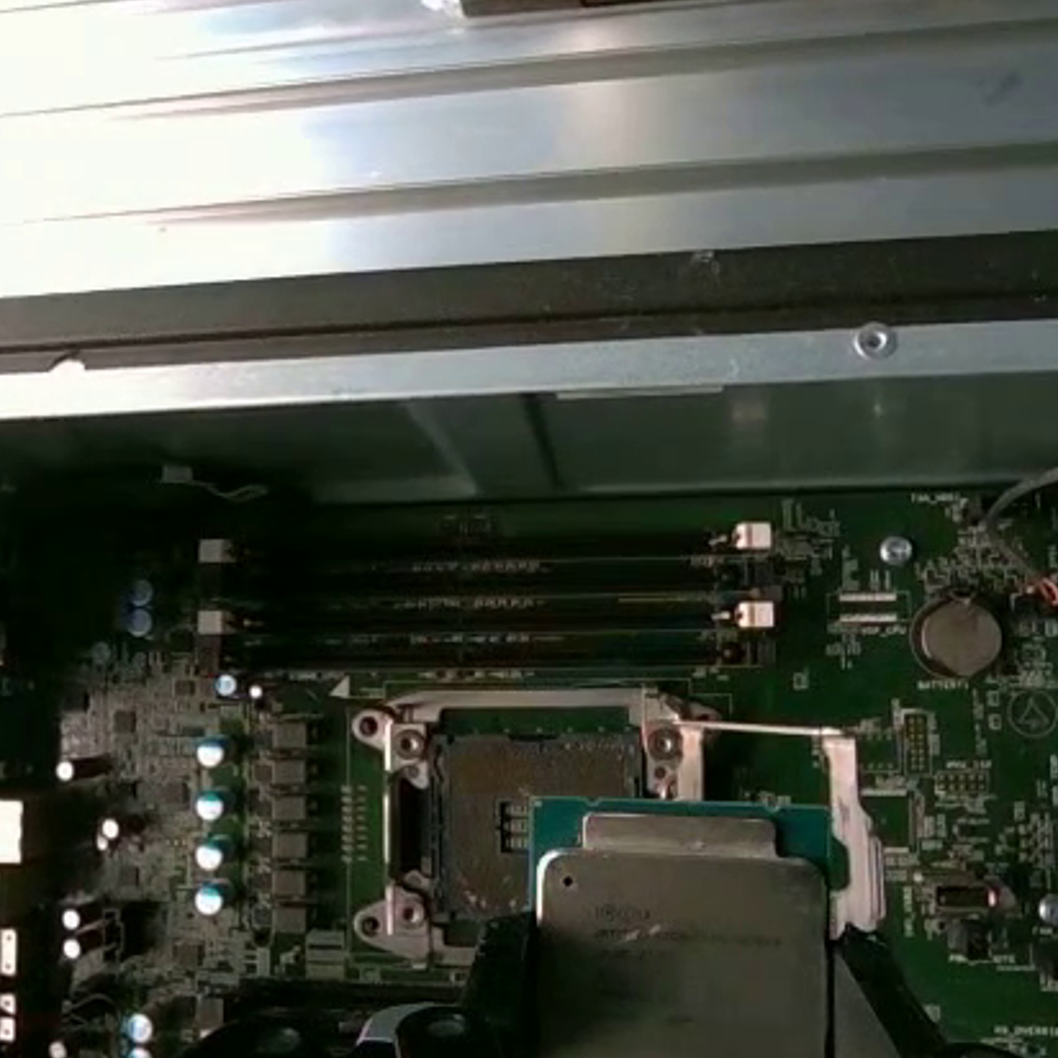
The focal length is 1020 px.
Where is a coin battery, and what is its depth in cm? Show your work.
Position in the image: (959, 633)
Opposite edges: (912, 638), (1002, 638)
Size in pixels = 1002 - 912 = 90 px
Actual size ≈ 2.2 cm
Depth = focal length · actual size / size in pixels = 1020 · 2.2 / 90 = 24.9 cm
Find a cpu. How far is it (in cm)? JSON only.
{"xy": [686, 982], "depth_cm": 14.6}
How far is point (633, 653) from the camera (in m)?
0.279
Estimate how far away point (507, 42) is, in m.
0.322
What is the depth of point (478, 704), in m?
0.285
